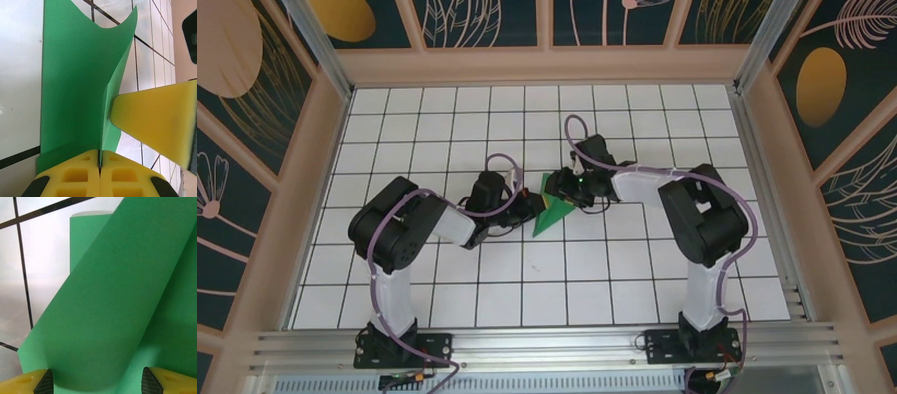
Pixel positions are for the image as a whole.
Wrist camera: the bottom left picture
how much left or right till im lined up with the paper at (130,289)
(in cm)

right by 1.1 cm

